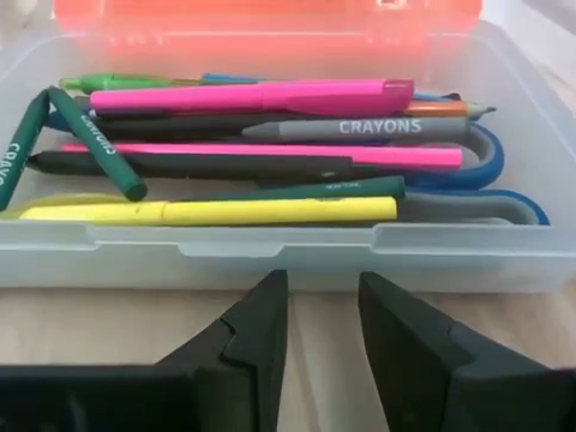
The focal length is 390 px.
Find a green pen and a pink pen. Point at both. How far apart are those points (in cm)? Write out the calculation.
Green pen: at (131, 185), depth ≈ 12.7 cm
Pink pen: at (343, 97), depth ≈ 14.6 cm
Offset across the image ≈ 7.9 cm
Depth offset = 14.6 - 12.7 = 1.9 cm
Distance = √(offset across the image² + depth offset²) = √(7.9² + 1.9²) = 8.1 cm
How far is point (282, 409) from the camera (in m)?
0.104
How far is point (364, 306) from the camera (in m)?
0.101
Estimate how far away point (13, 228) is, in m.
0.105
